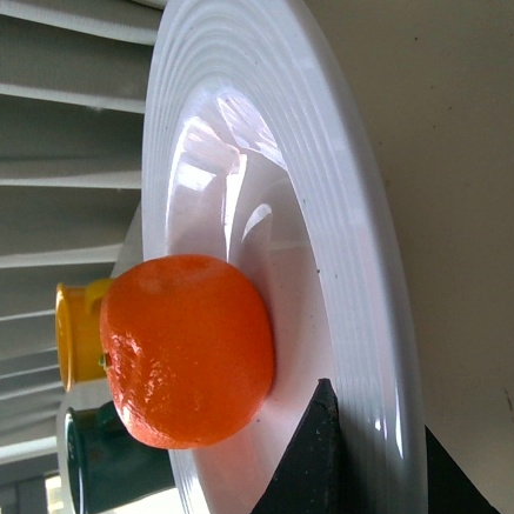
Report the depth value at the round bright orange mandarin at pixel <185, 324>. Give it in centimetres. 14.6 centimetres
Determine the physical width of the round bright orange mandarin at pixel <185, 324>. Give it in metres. 0.054 metres
